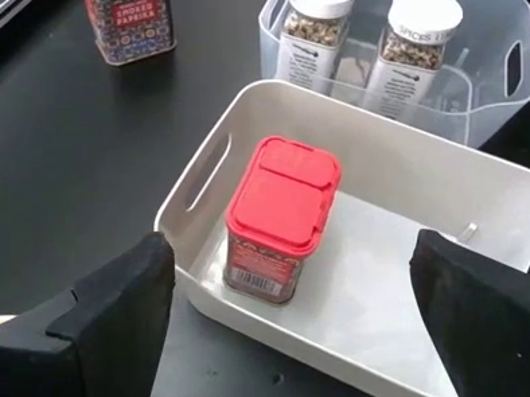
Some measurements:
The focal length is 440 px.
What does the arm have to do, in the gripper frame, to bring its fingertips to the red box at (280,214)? 0.1 in to the right; 1.4 in down; 4.0 in forward
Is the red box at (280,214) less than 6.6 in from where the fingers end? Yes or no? yes
